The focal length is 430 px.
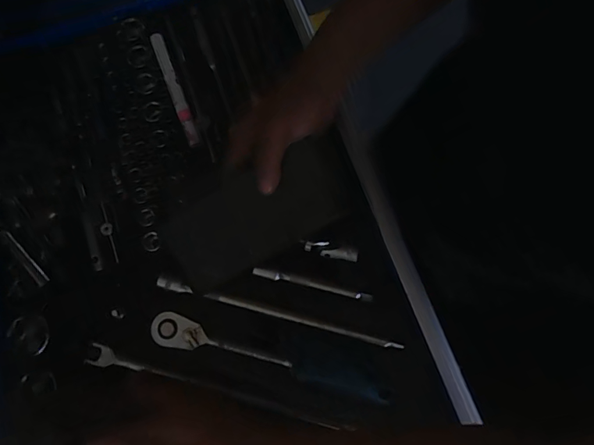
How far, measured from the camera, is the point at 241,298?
429 mm

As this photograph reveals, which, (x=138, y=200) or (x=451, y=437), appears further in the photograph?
(x=138, y=200)

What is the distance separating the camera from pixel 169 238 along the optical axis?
0.408m

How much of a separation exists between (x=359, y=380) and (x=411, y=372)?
0.048 meters

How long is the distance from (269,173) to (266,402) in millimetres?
211

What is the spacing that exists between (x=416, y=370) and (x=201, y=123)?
0.330 m

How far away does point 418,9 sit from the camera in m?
0.419

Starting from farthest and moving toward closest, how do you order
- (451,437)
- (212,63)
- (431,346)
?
(212,63)
(431,346)
(451,437)

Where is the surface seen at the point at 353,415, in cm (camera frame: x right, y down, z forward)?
(5.1, 17.4, 39.3)

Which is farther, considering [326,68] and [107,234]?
[107,234]

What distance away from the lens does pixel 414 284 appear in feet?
1.326

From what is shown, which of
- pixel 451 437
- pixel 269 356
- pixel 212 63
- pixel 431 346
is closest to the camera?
pixel 451 437

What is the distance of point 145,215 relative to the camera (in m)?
0.445

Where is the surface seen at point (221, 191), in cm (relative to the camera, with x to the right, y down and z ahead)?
(-7.1, -3.0, 40.8)

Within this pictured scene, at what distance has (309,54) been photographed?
0.402m

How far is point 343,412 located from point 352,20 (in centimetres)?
36.1

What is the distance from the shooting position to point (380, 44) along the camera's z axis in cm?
41.3

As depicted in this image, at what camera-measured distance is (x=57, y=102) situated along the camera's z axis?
1.566 ft

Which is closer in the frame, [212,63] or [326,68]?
[326,68]

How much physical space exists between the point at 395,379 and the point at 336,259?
0.125 meters

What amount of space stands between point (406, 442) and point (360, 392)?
7.8 centimetres

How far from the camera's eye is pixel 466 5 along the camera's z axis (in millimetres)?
428

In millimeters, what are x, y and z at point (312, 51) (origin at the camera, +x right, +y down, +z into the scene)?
(14, -160, 401)
